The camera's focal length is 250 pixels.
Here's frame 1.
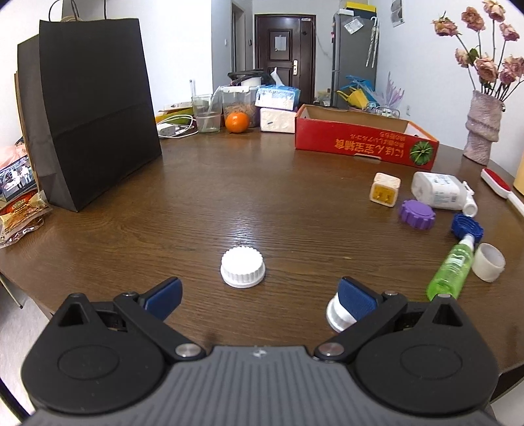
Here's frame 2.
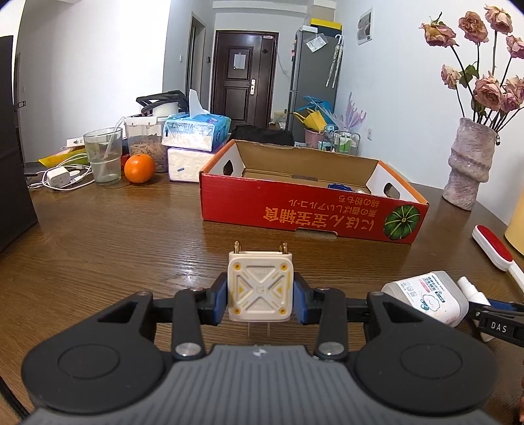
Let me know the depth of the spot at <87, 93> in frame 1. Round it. 11 inches
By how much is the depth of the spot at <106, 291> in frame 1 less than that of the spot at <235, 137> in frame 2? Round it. 60 inches
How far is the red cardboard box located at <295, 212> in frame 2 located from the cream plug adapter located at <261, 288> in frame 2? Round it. 8 inches
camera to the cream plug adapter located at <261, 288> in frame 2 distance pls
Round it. 5 inches
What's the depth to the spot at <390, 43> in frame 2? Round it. 49 inches
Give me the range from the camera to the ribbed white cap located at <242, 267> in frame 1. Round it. 8 inches
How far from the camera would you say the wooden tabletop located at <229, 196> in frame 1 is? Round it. 14 inches
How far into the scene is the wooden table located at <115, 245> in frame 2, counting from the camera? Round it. 11 inches
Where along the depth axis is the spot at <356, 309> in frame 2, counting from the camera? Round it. 4 inches
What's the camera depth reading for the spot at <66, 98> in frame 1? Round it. 10 inches
